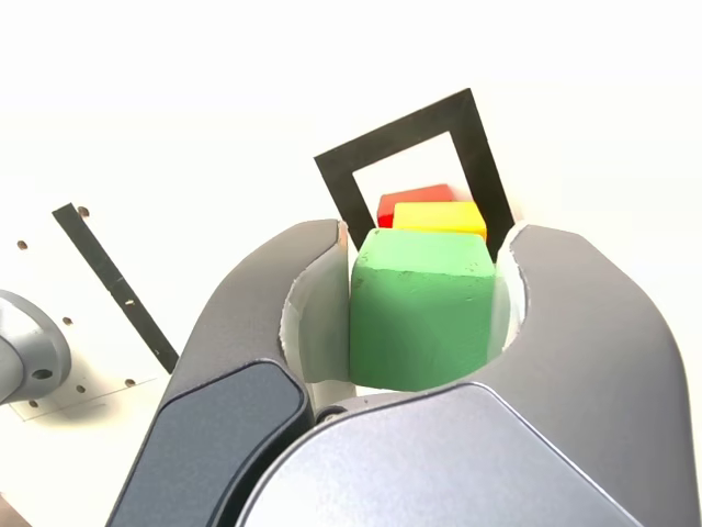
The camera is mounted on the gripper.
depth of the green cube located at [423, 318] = 109 mm
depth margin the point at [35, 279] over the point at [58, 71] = 66 mm
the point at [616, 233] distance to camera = 255 mm
